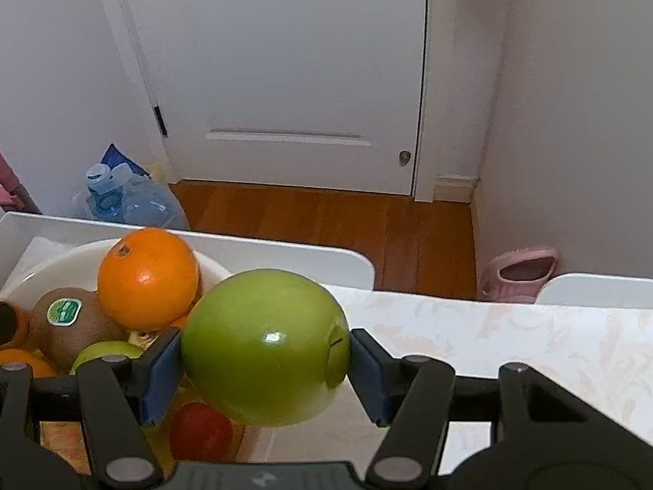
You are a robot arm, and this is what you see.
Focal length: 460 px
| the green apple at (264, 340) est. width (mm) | 47 |
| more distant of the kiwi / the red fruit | kiwi |
